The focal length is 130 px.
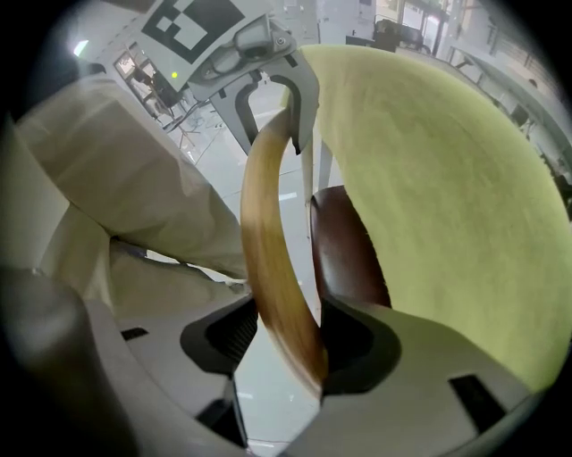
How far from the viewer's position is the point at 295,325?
0.080 m

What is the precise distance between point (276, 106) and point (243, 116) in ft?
7.654

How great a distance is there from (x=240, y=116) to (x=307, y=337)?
21.2 centimetres

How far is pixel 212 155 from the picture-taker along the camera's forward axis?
134.4 centimetres

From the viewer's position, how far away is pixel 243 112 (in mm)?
118

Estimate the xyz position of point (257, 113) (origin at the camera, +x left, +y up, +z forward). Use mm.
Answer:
(462, 1736, 1610)

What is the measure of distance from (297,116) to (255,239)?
0.133 meters

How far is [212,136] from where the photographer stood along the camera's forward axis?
1.494 m

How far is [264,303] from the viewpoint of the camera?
85 mm

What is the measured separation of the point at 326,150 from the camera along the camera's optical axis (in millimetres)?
417

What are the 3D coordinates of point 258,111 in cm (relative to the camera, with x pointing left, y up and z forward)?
(46.2, 182.5, 163.8)

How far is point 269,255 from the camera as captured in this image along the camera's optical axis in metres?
0.091

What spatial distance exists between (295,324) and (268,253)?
52 mm

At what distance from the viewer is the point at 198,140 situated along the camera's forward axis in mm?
1516

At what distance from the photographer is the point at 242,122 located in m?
0.121

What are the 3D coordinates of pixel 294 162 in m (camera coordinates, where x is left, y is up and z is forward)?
(-0.049, 0.621, 1.142)
